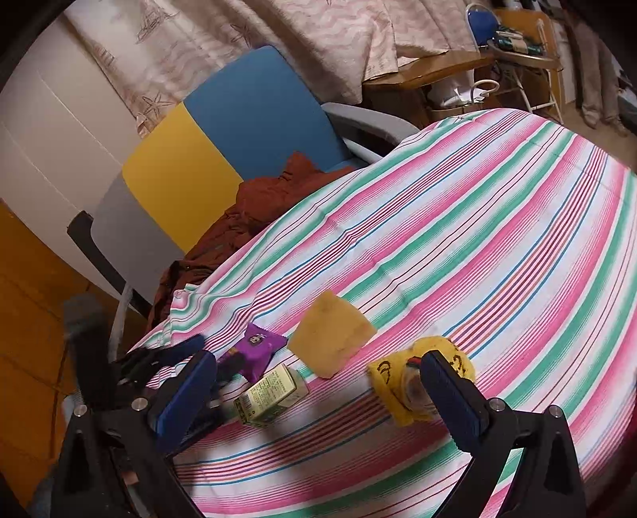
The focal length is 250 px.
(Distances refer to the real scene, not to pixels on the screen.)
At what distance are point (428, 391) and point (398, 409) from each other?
0.054 m

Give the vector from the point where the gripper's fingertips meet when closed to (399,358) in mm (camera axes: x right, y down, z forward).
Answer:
(59, 21, 37)

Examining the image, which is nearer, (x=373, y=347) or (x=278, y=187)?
(x=373, y=347)

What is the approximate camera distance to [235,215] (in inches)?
28.31

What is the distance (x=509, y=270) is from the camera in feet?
0.578

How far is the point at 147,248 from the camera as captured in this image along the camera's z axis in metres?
0.851

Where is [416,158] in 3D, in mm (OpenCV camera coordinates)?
(148, -181, 313)

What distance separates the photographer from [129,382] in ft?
0.482

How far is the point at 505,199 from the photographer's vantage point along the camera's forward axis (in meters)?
0.208

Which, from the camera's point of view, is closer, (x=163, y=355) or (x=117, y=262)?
(x=163, y=355)

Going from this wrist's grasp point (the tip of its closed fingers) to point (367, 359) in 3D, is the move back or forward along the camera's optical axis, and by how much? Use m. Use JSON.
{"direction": "forward", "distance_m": 0.081}

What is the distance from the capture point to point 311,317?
0.758 feet

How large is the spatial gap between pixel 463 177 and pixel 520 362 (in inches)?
9.21

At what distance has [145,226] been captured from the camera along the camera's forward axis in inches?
31.32

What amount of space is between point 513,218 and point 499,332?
5.10 inches

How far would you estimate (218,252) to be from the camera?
0.716 meters

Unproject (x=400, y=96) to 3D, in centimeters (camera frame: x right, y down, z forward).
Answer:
(25.4, -56.0, 56.6)

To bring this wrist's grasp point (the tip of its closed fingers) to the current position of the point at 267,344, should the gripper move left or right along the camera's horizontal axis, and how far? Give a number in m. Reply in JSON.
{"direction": "left", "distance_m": 0.055}

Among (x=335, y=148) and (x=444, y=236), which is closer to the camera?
(x=444, y=236)

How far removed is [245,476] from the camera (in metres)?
0.187

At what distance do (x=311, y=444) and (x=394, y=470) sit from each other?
80mm

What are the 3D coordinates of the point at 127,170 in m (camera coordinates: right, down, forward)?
(-0.745, -0.428, 0.676)

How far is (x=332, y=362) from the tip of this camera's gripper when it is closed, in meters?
0.080

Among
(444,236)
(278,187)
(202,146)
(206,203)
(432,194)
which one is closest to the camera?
(444,236)

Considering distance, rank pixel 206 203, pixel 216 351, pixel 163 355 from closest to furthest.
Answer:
pixel 163 355
pixel 216 351
pixel 206 203

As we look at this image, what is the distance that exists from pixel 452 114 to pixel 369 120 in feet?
1.196

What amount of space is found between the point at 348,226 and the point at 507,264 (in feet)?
0.649
